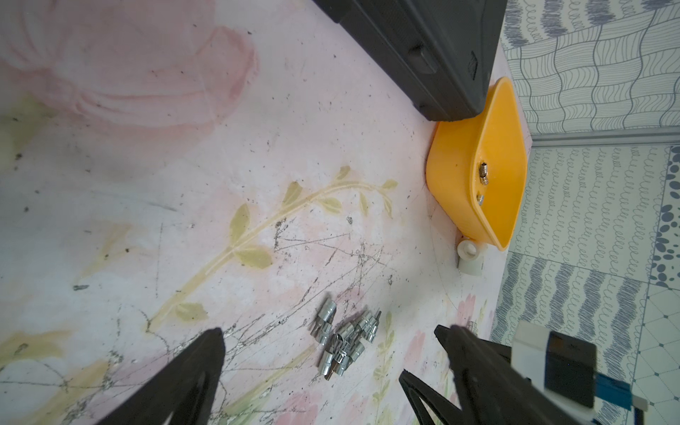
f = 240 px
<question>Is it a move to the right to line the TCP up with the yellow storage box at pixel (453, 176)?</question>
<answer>yep</answer>
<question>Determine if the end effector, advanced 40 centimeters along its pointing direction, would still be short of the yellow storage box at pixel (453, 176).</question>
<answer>nope</answer>
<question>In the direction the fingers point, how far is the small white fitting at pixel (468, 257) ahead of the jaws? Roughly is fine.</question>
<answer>27 centimeters</answer>
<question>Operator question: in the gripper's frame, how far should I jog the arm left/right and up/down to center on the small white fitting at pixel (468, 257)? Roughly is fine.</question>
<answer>right by 23 centimeters, down by 17 centimeters</answer>
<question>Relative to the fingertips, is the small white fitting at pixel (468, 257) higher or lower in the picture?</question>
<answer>higher</answer>
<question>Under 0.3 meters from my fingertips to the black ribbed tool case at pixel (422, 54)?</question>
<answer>yep</answer>
